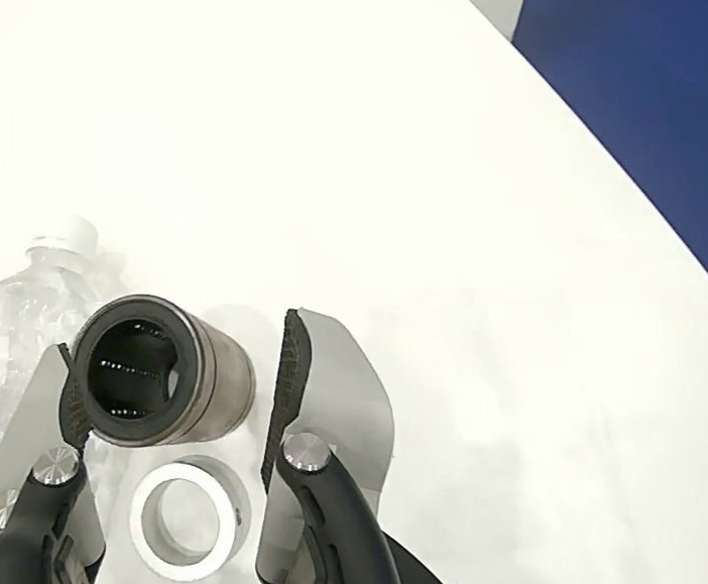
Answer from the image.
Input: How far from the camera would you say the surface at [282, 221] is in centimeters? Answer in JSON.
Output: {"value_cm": 23.3}
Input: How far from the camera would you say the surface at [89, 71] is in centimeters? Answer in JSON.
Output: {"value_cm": 26.5}
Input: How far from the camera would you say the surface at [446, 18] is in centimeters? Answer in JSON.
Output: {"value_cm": 25.7}
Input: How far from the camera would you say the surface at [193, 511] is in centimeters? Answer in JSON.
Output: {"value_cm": 19.8}
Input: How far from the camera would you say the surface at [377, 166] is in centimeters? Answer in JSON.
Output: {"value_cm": 23.8}
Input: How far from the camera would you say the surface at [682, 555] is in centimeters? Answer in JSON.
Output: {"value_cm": 19.1}
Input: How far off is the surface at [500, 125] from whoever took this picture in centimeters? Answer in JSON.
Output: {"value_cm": 24.0}
